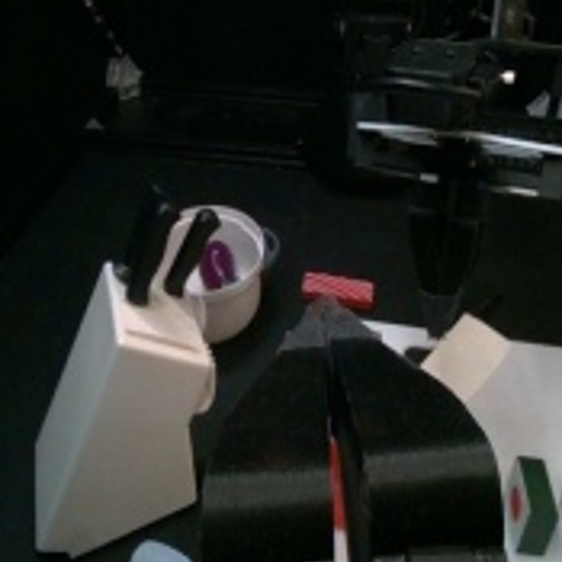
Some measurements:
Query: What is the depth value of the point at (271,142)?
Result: 27.7 inches.
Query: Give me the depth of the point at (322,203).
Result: 24.0 inches.
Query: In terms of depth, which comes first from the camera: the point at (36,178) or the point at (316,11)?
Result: The point at (36,178).
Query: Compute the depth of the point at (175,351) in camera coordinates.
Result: 12.2 inches.
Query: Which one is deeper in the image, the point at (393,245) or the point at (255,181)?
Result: The point at (255,181).
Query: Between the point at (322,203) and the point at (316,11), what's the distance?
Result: 10.8 inches.
